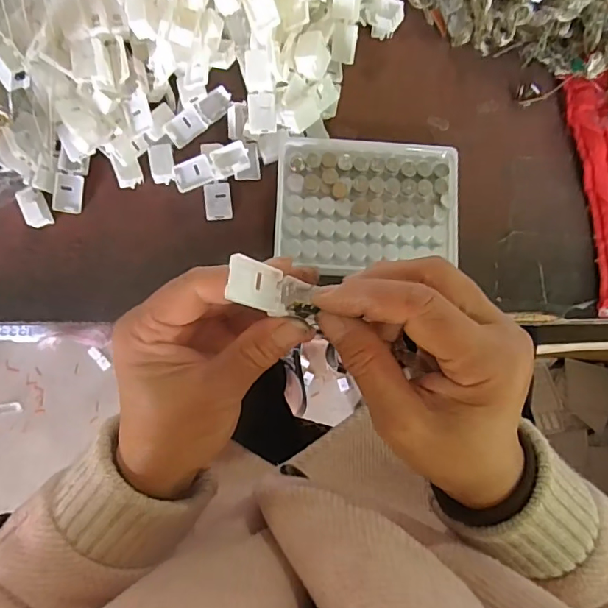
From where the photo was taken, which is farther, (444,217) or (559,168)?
(559,168)

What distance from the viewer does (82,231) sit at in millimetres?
368

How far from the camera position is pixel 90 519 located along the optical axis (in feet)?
0.818

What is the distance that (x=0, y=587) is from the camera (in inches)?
10.35

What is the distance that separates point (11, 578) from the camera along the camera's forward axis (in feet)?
0.860

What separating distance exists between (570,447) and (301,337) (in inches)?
38.45

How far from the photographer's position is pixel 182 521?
0.864 feet

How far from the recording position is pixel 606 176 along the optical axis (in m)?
0.389

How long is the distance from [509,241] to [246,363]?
25.5 centimetres

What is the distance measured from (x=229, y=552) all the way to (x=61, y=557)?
0.085 m

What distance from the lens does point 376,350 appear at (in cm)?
21.5

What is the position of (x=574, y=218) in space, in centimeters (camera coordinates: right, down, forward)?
(21.4, -6.7, 39.5)

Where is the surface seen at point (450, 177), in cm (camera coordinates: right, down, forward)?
(10.6, -9.2, 35.9)

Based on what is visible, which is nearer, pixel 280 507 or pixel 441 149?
pixel 280 507

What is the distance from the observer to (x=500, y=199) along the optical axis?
393 millimetres

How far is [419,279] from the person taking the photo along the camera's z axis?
21.5cm

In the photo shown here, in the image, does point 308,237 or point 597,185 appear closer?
point 308,237

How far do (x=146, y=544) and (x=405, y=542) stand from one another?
0.438 ft

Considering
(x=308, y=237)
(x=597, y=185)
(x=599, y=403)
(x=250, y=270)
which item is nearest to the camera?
(x=250, y=270)

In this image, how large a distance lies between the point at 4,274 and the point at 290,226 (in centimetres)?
21.0

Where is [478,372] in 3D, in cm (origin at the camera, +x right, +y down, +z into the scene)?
(6.9, 2.7, 19.7)

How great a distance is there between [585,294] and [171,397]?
0.322m

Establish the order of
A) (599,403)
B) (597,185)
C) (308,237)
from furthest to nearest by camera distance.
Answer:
(599,403) > (597,185) > (308,237)
